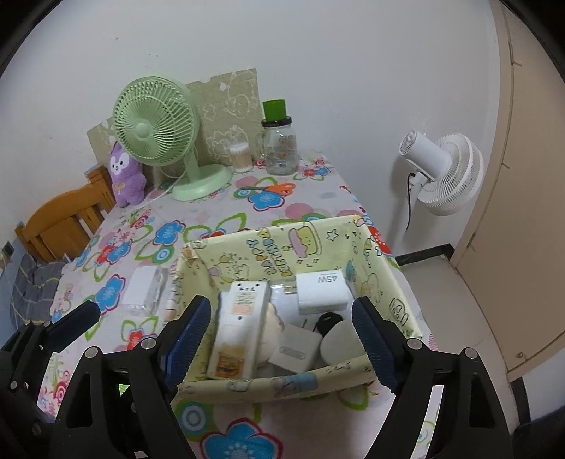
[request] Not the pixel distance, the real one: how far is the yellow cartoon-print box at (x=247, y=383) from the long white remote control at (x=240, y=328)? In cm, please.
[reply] ~9.5 cm
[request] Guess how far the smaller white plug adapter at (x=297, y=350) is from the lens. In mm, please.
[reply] ~189 mm
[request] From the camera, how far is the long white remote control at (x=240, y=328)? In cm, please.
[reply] ~20.7 cm
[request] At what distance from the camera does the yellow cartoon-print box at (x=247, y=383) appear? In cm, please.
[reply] ~11.5 cm
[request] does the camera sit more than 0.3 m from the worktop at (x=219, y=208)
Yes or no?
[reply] Yes
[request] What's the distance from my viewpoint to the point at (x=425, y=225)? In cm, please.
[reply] ~94.3 cm
